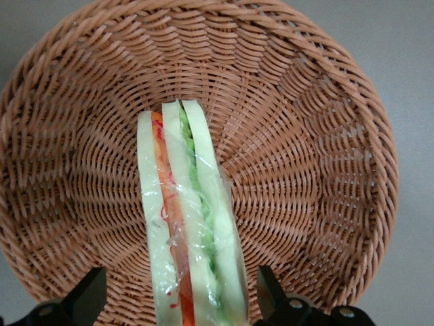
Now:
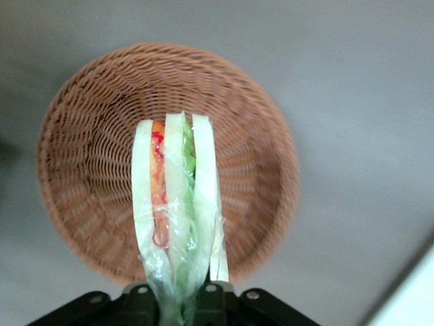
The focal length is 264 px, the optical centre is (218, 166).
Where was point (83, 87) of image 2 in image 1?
[58, 59]
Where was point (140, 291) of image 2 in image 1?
on the gripper
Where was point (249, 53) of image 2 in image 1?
[309, 13]
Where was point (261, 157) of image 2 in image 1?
[326, 163]
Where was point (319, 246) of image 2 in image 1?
[396, 283]
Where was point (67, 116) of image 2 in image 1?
[35, 108]
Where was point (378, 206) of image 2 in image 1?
out of view
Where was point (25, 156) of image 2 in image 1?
out of view
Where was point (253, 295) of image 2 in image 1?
on the gripper
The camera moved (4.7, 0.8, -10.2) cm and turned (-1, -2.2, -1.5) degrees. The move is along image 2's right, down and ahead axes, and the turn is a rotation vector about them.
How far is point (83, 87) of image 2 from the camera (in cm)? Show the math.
Match in image 1: (58, 59)
Lens distortion: small
Without the rotation = (58, 59) rotated by (1, 2.2, 1.5) degrees = (73, 52)
Shift in y = 52 - 87 = -35 px
Pixels from centre = 52 - 166 = -114 px
Depth = (focal length * move down - pixels from centre * move ahead) / shift = (264 * 0.8 - (-114) * (-10.2)) / (-35) = (211.2 - 1162.8) / (-35) = -951.6 / (-35) = 27.2 cm
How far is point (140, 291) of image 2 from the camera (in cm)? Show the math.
Match in image 1: it moves with the camera, so can't triangulate
Depth ~ 11.2 cm
